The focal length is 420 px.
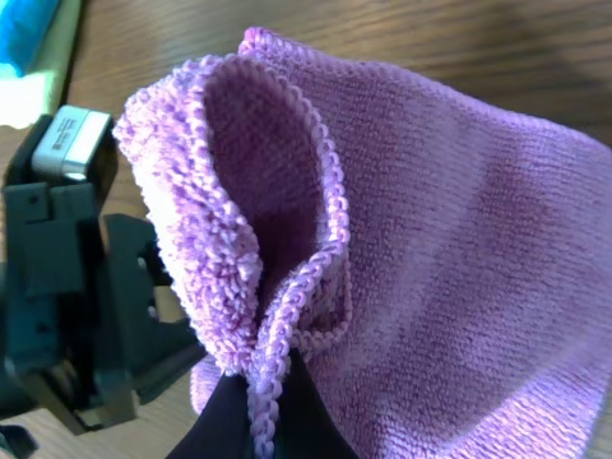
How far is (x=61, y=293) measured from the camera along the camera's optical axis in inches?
4.53

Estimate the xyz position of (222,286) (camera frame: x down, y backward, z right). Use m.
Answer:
(0.011, -0.082, -0.017)

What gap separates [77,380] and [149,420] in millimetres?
136

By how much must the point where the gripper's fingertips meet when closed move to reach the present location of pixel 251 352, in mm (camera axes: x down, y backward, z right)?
(-11, 16, 0)

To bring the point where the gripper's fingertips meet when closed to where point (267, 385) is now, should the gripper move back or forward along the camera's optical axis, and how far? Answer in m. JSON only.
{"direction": "back", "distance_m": 0.024}

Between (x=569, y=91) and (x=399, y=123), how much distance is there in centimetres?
6.6

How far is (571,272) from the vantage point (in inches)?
5.05

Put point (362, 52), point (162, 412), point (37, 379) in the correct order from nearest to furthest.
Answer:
point (37, 379) < point (362, 52) < point (162, 412)

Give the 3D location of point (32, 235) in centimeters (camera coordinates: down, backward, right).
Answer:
(0.2, -11.9, -8.5)

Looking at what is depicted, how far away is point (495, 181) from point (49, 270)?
0.138 meters

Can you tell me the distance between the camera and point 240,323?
8.2cm

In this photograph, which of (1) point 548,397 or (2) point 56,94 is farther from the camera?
(2) point 56,94

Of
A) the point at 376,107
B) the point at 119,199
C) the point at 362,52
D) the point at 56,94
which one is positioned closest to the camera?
the point at 376,107

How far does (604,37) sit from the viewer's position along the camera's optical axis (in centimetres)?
14.6

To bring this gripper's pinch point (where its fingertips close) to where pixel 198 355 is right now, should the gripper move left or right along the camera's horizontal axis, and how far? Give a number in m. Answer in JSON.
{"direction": "left", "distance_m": 0.029}

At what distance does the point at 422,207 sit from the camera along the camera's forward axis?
13.0 cm

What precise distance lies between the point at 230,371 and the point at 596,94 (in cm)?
14.6

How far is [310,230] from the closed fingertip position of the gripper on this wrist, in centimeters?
3.6

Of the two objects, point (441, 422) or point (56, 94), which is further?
point (56, 94)

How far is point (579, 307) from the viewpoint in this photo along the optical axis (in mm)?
128

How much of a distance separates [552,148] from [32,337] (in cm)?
15.9

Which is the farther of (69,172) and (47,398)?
(69,172)

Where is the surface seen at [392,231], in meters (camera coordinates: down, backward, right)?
(0.001, -0.128, 0.025)

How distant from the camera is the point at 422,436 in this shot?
12.7cm

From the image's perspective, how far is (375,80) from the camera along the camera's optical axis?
4.95 inches

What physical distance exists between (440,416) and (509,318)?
0.035m

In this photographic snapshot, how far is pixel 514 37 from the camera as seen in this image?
0.160m
